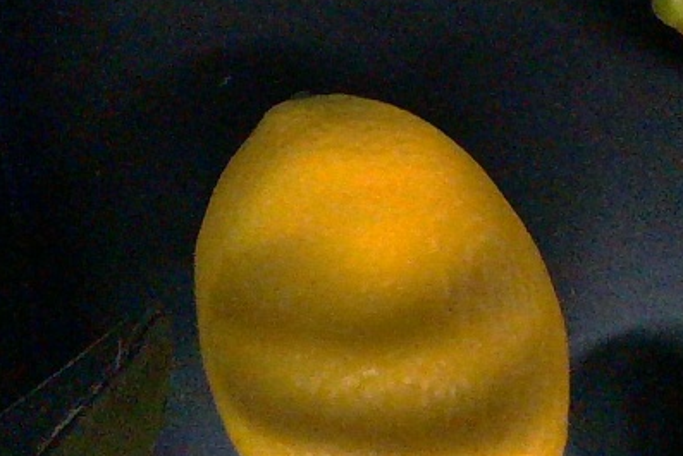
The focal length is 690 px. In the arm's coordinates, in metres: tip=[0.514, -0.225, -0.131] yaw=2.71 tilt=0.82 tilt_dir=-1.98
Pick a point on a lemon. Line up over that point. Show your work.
Lemon: at (379, 327)
Spot straight below the gripper: (448, 332)
Error right in the image ≈ -0.010 m
Error up in the image ≈ 0.000 m
Image right, in the arm's axes = (cos(yaw), sin(yaw)) = (cos(2.71), sin(2.71)) = (-0.908, 0.418)
Image up, in the arm's axes = (-sin(yaw), cos(yaw)) = (-0.418, -0.908)
Move = error right × image right + error up × image up = -0.010 × (-0.908, 0.418) + 0.000 × (-0.418, -0.908) = (0.009, -0.004) m
Goal = tip + move = (0.514, -0.225) + (0.009, -0.004) = (0.523, -0.229) m
Length of the move = √(0.009² + (-0.004)²) = 0.010 m
Lined up before the move (within 0.02 m)? 0.010 < 0.02, so yes
